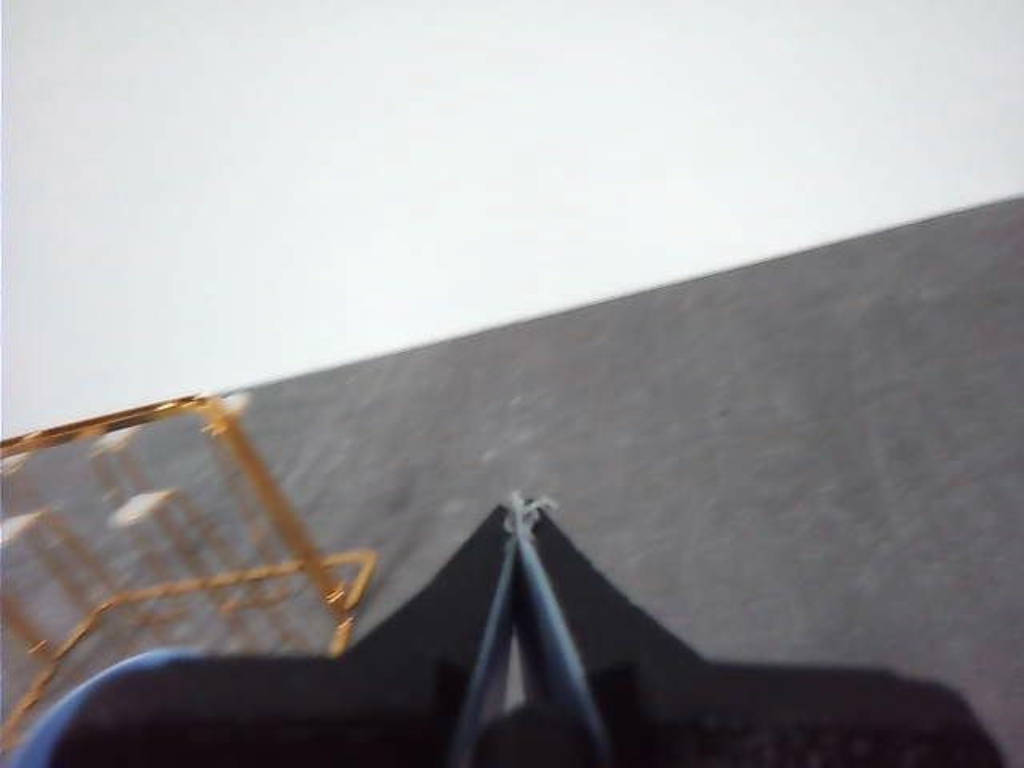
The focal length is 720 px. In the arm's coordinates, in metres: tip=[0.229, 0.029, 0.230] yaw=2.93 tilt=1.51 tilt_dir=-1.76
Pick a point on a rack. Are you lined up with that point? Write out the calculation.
Rack: at (258, 464)
Spot straight below the gripper: below the image
Gap right in the image ≈ -0.180 m
Gap up in the image ≈ 0.249 m
Image right, in the arm's axes = (cos(yaw), sin(yaw)) = (cos(2.93), sin(2.93)) = (-0.978, 0.210)
Image up, in the arm's axes = (-sin(yaw), cos(yaw)) = (-0.210, -0.978)
Move = gap right × image right + gap up × image up = -0.180 × (-0.978, 0.210) + 0.249 × (-0.210, -0.978) = (0.124, -0.281) m
New position = tip + move = (0.229, 0.029) + (0.124, -0.281) = (0.353, -0.252) m
Distance to move = √(0.124² + (-0.281)²) = 0.307 m
Lined up (within 0.02 m)? 0.307 ≥ 0.02, so no
